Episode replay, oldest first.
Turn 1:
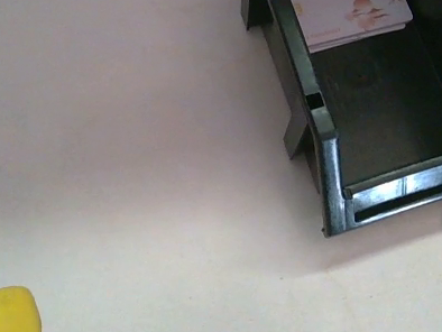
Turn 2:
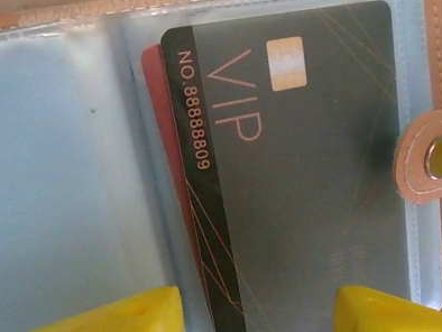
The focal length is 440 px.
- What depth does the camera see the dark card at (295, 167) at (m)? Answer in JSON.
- {"result_m": 0.100}
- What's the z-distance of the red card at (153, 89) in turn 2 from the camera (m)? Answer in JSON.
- {"result_m": 0.090}
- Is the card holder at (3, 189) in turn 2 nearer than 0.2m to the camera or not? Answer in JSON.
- {"result": true}
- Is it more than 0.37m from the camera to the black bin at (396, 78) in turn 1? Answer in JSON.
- {"result": false}
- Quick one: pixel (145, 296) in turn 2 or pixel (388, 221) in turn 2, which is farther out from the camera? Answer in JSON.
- {"result": "pixel (388, 221) in turn 2"}
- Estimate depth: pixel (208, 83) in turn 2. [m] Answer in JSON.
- {"result_m": 0.091}
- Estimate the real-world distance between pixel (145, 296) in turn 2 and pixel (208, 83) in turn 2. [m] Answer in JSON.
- {"result_m": 0.044}
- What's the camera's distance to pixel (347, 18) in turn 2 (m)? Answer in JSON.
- {"result_m": 0.097}
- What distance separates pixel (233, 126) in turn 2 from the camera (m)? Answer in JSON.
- {"result_m": 0.094}
